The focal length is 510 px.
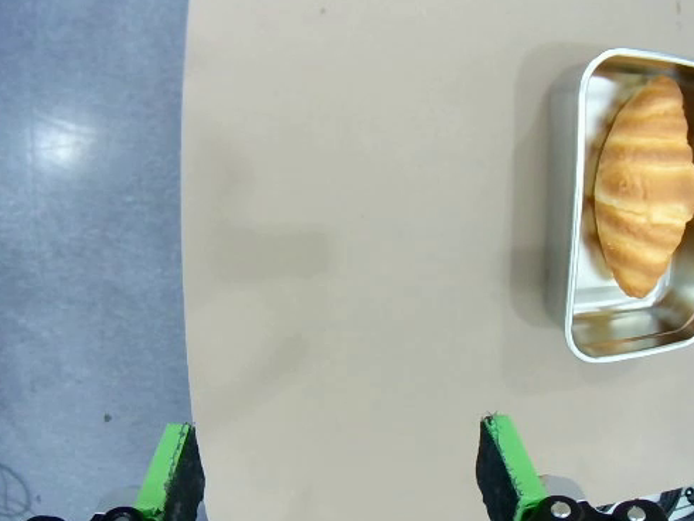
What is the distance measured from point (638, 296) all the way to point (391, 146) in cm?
18.7

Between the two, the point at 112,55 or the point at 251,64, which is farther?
the point at 112,55

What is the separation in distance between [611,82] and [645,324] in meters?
0.175

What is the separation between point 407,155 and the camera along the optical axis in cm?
30.4

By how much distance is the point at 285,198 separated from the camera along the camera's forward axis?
30.6 cm

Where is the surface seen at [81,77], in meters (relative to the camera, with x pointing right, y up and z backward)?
(-0.624, 0.440, -1.052)

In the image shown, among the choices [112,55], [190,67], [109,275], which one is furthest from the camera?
[109,275]

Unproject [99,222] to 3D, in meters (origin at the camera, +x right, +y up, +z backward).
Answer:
(-0.600, 0.098, -1.153)

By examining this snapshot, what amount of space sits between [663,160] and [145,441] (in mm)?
1440

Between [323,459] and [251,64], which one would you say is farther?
[323,459]

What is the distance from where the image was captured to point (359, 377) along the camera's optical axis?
346 millimetres

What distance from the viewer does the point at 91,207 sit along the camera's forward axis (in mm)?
1142

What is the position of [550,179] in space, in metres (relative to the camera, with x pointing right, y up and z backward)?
(0.132, 0.054, -0.315)

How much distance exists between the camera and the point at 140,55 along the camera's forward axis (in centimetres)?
105.4

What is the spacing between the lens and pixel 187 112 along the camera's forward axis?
11.31 inches

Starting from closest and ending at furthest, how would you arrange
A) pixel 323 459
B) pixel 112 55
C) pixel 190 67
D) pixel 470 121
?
pixel 190 67
pixel 470 121
pixel 323 459
pixel 112 55

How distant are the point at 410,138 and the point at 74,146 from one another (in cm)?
107.4

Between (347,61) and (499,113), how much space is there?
0.319ft

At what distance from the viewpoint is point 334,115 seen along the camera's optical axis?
0.294m

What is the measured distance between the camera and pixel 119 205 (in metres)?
1.147

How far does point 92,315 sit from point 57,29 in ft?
2.386

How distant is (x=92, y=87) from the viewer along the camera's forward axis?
1063mm

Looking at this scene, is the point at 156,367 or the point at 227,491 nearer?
the point at 227,491
